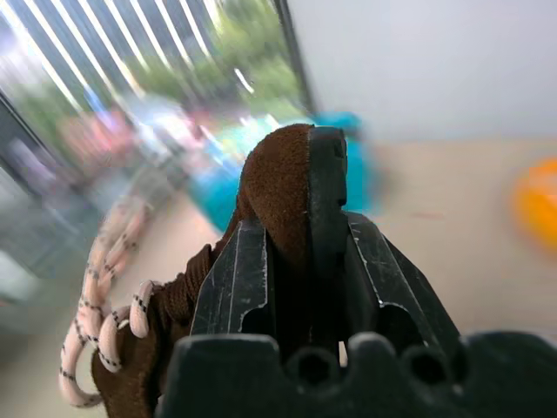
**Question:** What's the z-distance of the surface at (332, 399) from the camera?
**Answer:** Close to 2.0in.

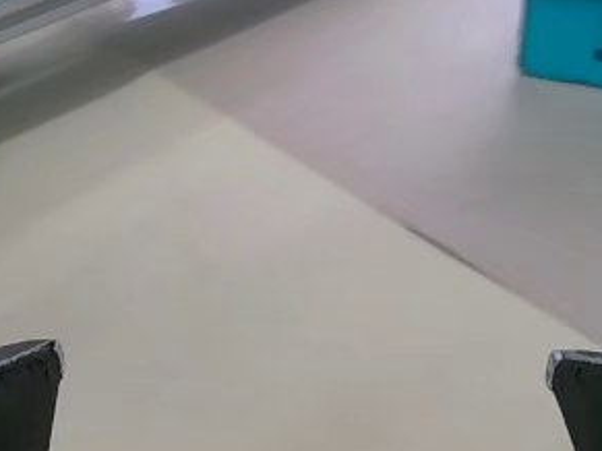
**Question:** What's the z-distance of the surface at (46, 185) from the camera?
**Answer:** Close to 15.5in.

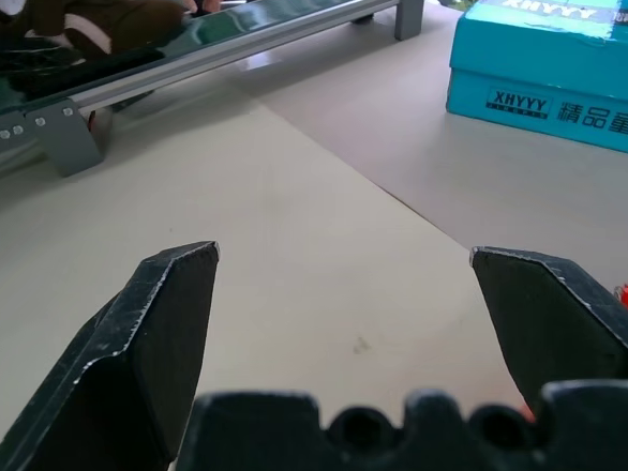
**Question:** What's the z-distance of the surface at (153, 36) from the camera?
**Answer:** Close to 15.2in.

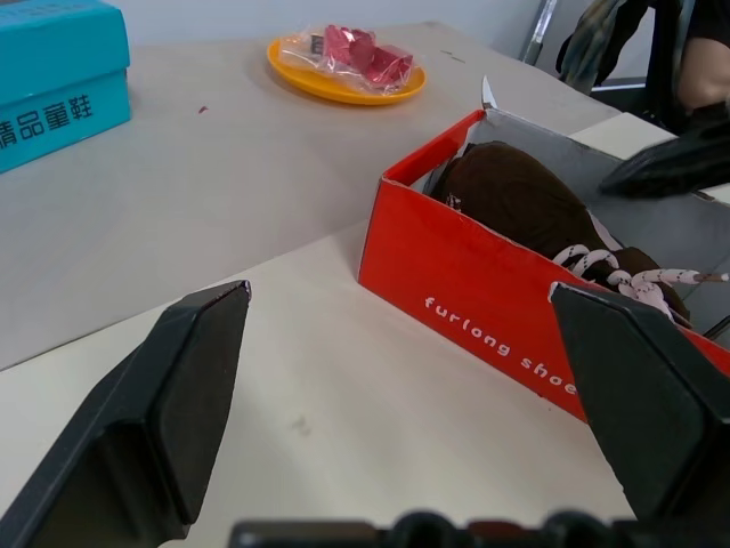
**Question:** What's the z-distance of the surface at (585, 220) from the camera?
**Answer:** Close to 9.0in.

